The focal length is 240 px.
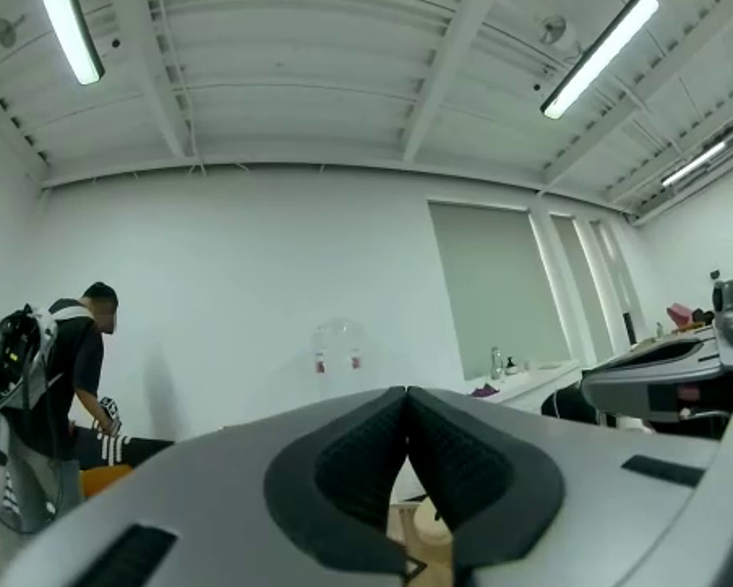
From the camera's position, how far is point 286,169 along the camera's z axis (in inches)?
76.48

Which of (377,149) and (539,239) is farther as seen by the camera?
(539,239)

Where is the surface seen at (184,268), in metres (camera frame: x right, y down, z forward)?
(-1.338, -0.152, 1.607)

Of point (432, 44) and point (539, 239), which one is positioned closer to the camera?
point (432, 44)

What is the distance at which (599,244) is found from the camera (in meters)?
2.706

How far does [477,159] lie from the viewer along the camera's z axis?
211.5cm

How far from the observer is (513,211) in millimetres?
2430

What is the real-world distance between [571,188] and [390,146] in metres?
2.613

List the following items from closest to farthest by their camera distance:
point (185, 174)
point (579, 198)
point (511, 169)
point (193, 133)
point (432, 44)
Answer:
point (432, 44) < point (193, 133) < point (185, 174) < point (511, 169) < point (579, 198)

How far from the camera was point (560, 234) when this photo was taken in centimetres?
251.3

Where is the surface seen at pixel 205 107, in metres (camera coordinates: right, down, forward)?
(-1.265, -1.333, 1.385)

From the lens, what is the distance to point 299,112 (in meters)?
1.563

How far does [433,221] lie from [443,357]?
122.1cm

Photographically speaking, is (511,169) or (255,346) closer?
(255,346)

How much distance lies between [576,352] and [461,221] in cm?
193.2

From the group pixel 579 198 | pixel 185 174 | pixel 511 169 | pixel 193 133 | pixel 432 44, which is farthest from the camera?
pixel 579 198

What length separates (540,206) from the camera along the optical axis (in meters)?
2.433

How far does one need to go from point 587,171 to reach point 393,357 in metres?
3.343

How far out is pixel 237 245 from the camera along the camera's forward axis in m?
1.715

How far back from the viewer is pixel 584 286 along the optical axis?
2375 mm

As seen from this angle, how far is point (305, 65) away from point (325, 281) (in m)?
1.495

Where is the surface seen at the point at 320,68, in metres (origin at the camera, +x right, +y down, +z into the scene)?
(-0.357, -1.463, 1.231)

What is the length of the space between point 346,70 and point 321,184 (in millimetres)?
917
